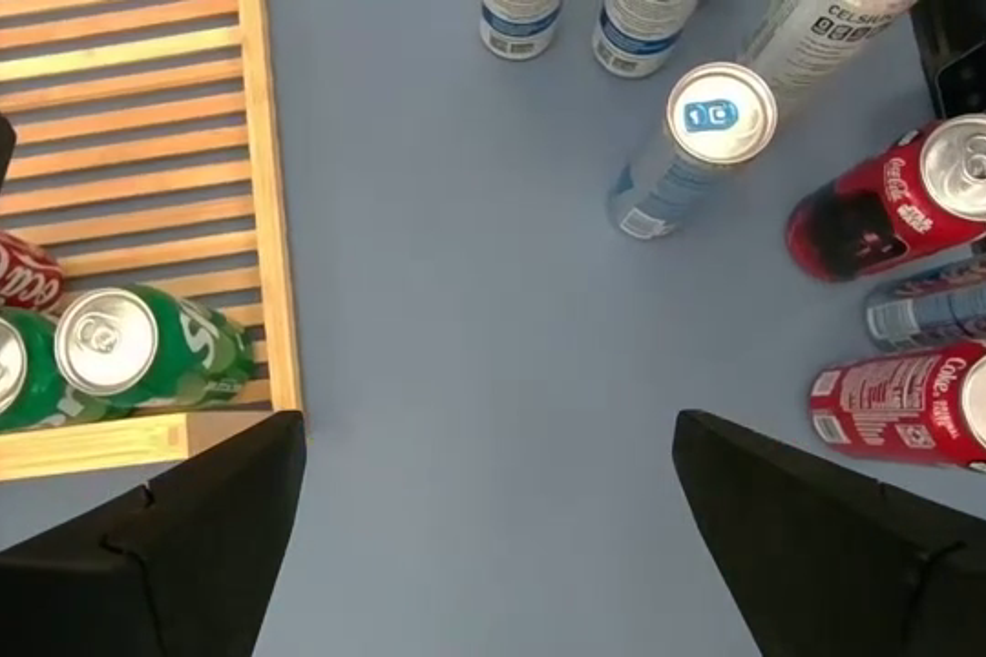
Operator: What's the z-distance of the red can at (915, 407) from the camera in m? A rough figure will do. Number only.
Robot: 0.29
Operator: I need to line up with the green can at (152, 353). How far sideways in m? A rough figure will do. Number only. Positive means right.
Robot: -0.15
Operator: Does the red can at (915, 407) lie on the left-hand or right-hand side of the gripper?
Robot: right
Operator: Along the approach axis only, how far from the fingertips to the green can at (152, 353) in m? A rough figure will do. Number only.
Robot: 0.17
